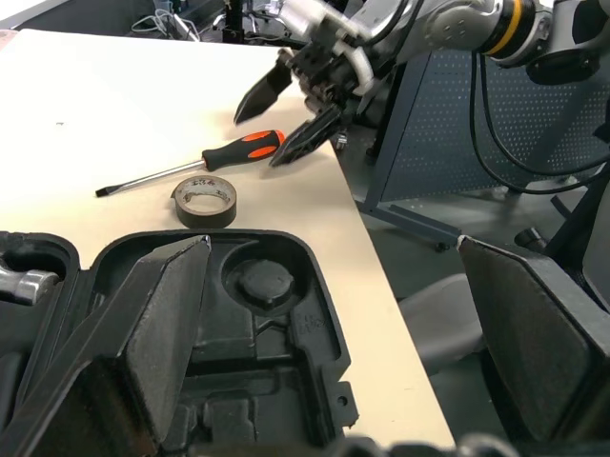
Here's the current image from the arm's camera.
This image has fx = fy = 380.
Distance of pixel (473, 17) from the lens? 0.31 meters
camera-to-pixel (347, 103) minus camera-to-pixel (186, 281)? 0.26 meters
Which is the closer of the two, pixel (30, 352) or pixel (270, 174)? Pixel (30, 352)
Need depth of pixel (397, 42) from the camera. 0.32 meters
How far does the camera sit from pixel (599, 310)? 0.06 meters
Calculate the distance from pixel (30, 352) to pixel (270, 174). 0.22 meters
